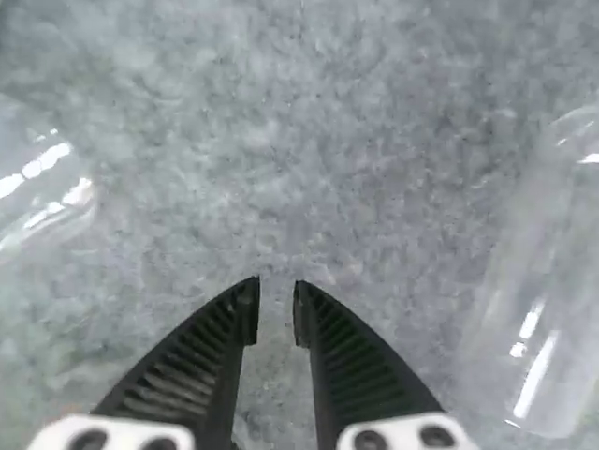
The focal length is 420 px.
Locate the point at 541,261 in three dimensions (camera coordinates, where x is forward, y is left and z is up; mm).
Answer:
(151, -83, -13)

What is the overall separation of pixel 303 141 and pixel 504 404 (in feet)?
0.427

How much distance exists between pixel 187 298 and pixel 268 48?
0.284 ft

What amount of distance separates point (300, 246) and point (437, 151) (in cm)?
5.5

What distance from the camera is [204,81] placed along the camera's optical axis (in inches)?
5.05

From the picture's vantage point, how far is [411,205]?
0.143 metres

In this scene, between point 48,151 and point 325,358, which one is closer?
point 325,358

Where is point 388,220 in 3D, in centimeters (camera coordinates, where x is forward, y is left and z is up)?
(14.4, -2.8, 0.2)

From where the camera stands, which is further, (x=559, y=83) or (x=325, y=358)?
(x=559, y=83)

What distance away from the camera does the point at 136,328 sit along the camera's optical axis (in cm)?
15.0

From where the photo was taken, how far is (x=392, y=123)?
5.29 inches

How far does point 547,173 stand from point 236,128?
104 mm

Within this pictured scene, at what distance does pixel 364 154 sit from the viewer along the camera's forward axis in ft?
0.449

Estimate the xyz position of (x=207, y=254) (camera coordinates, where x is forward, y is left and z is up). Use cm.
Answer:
(14.4, 3.4, -1.0)

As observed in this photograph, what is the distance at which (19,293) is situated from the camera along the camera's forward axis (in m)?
0.144

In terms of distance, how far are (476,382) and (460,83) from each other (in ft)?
0.365

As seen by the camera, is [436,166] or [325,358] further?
[436,166]

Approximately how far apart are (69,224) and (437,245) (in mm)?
124

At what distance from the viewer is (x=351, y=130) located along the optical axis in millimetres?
134

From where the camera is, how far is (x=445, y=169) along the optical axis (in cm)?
14.0

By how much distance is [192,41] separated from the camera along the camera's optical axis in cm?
12.5
